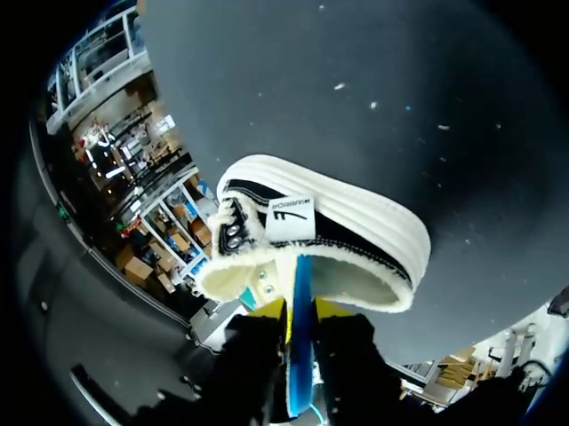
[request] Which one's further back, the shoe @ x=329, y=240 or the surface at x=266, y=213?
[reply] The surface at x=266, y=213.
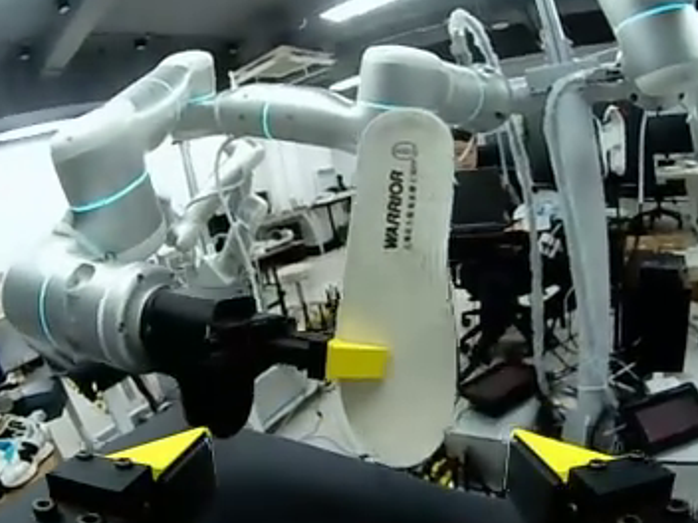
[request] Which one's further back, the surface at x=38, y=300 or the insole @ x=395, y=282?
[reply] The surface at x=38, y=300.
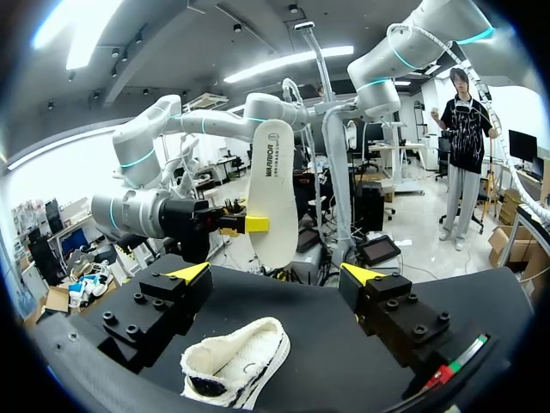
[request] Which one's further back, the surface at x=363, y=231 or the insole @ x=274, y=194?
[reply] The surface at x=363, y=231.
